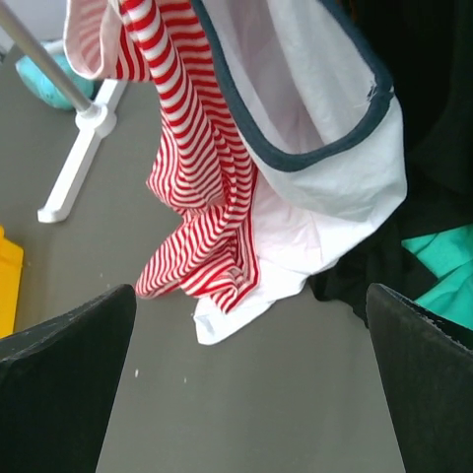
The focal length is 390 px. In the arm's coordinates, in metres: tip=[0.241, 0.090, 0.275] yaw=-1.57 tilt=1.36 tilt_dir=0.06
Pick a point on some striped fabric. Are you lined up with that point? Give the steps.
Striped fabric: at (204, 169)
Going straight down, the gripper lands at: (329, 381)
Gap right in the picture ~ -0.061 m
Gap up in the picture ~ 0.130 m
Picture right, in the arm's axes = (cos(yaw), sin(yaw)) = (cos(-1.57), sin(-1.57)) = (0.001, -1.000)
Picture up, in the arm's axes = (-sin(yaw), cos(yaw)) = (1.000, 0.001)
Move = gap right * picture right + gap up * picture up = -0.061 * (0.001, -1.000) + 0.130 * (1.000, 0.001) = (0.130, 0.061) m
Goal = tip + move = (0.241, 0.090) + (0.130, 0.061) = (0.371, 0.151) m
Distance to move = sqrt(0.130**2 + 0.061**2) = 0.144 m
Lined up (within 0.02 m)? 0.144 >= 0.02, so no
